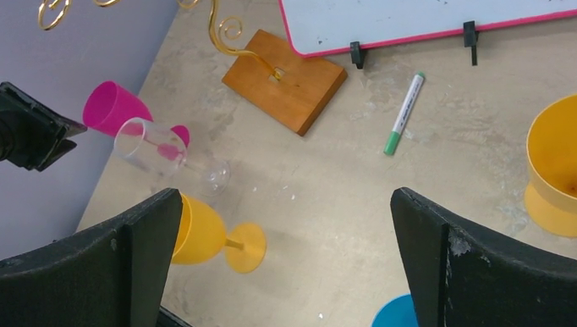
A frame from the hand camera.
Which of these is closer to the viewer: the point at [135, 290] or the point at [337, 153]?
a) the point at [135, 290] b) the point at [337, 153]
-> a) the point at [135, 290]
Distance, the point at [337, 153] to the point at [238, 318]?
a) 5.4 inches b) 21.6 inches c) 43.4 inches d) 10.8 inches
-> d) 10.8 inches
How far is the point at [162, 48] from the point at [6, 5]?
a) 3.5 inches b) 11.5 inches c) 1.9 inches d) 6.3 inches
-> b) 11.5 inches
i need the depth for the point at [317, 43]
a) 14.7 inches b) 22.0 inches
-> b) 22.0 inches
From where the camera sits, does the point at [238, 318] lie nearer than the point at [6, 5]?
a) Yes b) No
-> a) Yes
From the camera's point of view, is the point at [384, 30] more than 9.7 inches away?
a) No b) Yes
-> b) Yes
